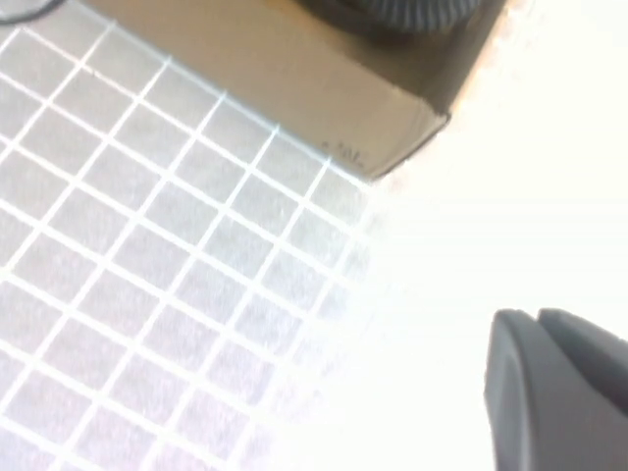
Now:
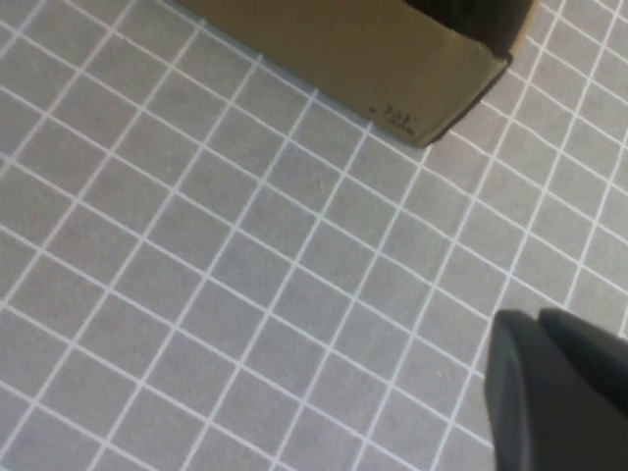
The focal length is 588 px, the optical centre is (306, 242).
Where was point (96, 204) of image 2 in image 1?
[60, 229]
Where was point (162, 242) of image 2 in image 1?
[124, 265]
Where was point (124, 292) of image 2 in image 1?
[84, 312]
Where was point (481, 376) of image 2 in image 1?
[428, 395]
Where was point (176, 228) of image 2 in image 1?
[137, 253]
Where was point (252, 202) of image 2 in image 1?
[213, 227]
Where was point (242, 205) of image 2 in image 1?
[204, 230]
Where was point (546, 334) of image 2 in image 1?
on the gripper
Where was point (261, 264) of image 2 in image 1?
[221, 288]
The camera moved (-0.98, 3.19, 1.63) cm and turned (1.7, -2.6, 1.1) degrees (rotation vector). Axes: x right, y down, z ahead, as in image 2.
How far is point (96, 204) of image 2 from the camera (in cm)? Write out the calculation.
Match in image 1: (60, 229)
Lens distortion: small
Without the rotation = (60, 229) rotated by (-1.7, 2.6, -1.1) degrees = (91, 251)
Shift in y = 251 - 204 = 47 px
Pixels from centre = 251 - 242 = 9 px
Depth = (focal length · move down - pixels from centre · move ahead) / shift = (588 · 3.19 - 9 · 1.63) / 47 = (1875.72 - 14.67) / 47 = 1861.05 / 47 = 39.6 cm
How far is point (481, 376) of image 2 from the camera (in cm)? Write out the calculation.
Match in image 1: (428, 395)
Lens distortion: small
Without the rotation = (428, 395) rotated by (-1.7, 2.6, -1.1) degrees = (460, 413)
Shift in y = 413 - 376 = 37 px
Pixels from centre = 413 - 242 = 171 px
Depth = (focal length · move down - pixels from centre · move ahead) / shift = (588 · 3.19 - 171 · 1.63) / 37 = (1875.72 - 278.73) / 37 = 1596.99 / 37 = 43.2 cm
